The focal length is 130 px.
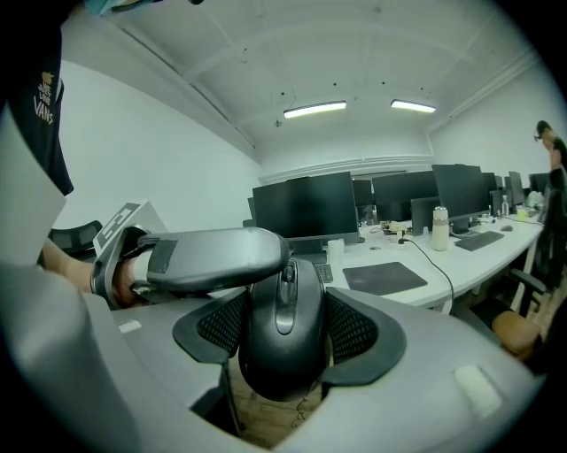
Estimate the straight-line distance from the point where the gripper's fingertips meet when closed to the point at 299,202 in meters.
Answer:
0.583

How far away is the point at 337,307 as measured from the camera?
0.229ft

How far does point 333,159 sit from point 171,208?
3.516 metres

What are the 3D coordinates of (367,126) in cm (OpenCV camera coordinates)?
(223.1, -262.7, 279.8)

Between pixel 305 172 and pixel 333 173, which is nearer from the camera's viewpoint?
pixel 333 173

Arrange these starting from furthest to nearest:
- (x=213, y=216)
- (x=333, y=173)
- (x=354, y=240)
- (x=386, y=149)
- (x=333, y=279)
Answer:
1. (x=386, y=149)
2. (x=213, y=216)
3. (x=354, y=240)
4. (x=333, y=173)
5. (x=333, y=279)

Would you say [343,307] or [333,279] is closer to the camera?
[343,307]

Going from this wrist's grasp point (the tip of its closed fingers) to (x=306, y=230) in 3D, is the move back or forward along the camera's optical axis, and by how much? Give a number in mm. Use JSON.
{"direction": "forward", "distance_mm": 553}

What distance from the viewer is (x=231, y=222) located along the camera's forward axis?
221.1 centimetres

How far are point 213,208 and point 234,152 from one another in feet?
4.876

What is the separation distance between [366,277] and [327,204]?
1.188 feet

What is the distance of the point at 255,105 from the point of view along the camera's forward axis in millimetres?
2298

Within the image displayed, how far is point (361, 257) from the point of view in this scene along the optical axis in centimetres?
58.7

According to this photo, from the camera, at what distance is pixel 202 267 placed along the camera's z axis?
0.054 m

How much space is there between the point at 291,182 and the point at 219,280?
660mm

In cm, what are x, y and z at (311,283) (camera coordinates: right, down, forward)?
(2.0, 4.3, 9.2)

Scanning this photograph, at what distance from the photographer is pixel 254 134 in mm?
3240

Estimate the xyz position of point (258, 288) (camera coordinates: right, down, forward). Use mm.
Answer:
(-18, 46, 87)

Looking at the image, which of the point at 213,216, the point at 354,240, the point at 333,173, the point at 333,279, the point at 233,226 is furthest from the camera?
the point at 233,226

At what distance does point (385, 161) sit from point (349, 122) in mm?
1422

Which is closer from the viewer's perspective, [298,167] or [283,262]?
[283,262]

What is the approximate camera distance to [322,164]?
10.527 ft

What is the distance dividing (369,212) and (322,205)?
0.742 meters

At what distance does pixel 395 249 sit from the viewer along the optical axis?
575mm

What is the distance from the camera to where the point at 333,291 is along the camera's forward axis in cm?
8.0

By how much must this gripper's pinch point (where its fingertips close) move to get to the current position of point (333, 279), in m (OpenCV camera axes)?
(0.185, 0.148, 0.343)

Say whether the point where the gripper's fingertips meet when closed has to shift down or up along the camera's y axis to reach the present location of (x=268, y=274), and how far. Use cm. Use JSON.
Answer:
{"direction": "up", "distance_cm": 2.9}
